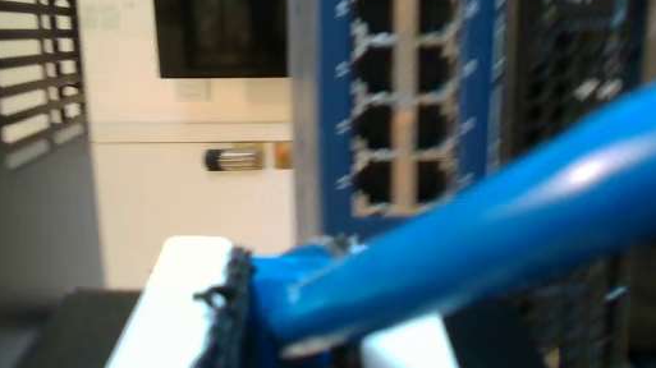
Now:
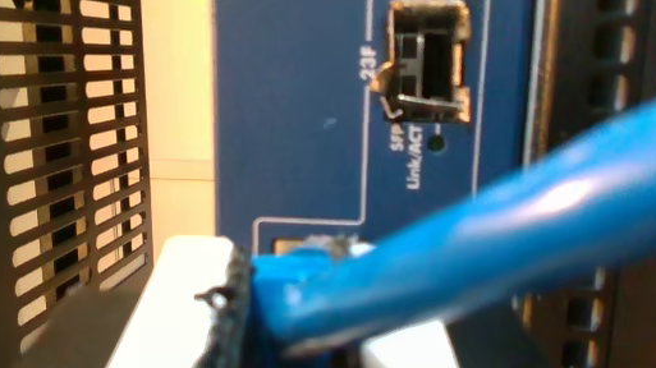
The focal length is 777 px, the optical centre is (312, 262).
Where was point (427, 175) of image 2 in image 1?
out of view
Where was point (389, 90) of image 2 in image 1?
out of view
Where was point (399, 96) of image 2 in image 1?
out of view
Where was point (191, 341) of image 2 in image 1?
moved
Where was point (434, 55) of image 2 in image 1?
out of view
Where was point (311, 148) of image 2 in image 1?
out of view
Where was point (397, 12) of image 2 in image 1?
out of view
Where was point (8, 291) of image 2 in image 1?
out of view
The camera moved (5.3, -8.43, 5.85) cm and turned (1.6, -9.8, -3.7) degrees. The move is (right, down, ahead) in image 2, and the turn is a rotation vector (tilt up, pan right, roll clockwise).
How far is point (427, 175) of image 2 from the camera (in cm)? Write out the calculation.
Match in image 1: out of view, so can't triangulate
Depth: about 10.9 cm
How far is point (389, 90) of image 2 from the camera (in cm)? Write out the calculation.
Match in image 1: out of view, so can't triangulate
Depth: about 10.7 cm
